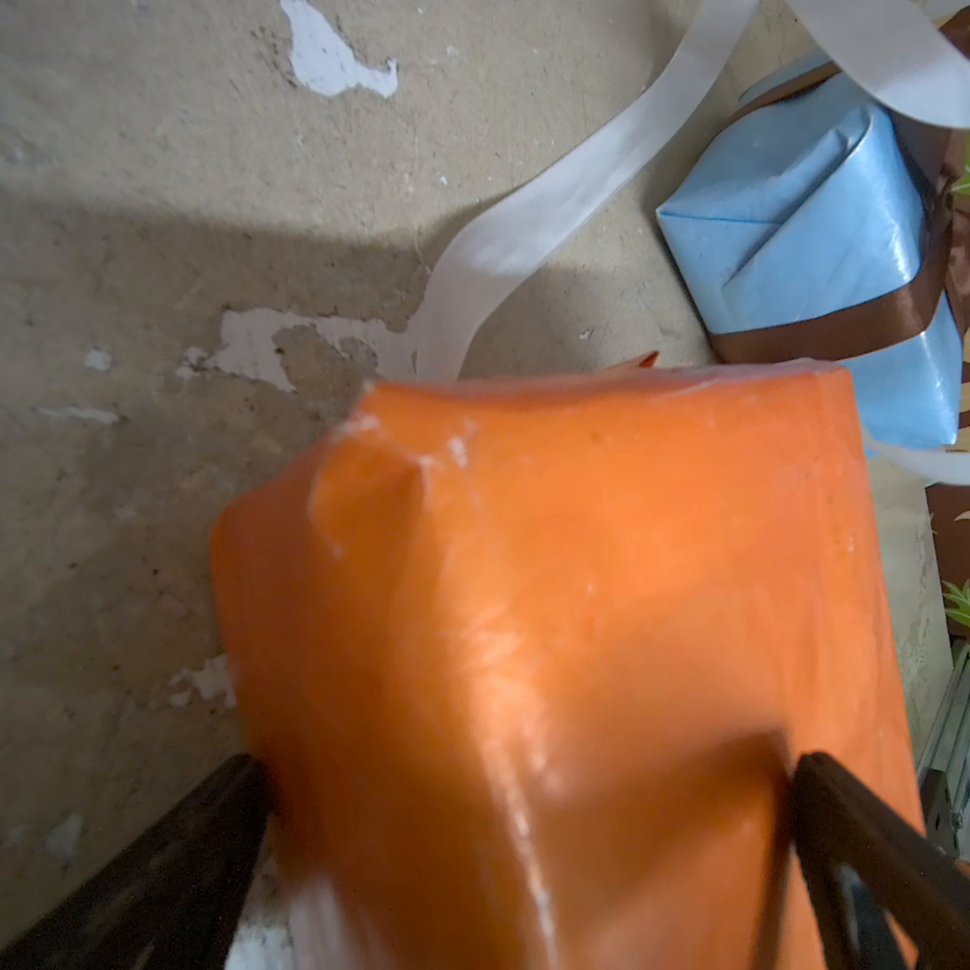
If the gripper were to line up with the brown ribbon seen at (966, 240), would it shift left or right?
Right
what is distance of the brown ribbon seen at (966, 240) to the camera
9.3 inches
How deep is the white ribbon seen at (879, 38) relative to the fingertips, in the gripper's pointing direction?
5.8 inches
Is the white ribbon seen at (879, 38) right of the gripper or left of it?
Right
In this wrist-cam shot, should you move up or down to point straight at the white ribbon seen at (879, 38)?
Up
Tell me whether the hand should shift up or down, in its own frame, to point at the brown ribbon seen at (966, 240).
Up
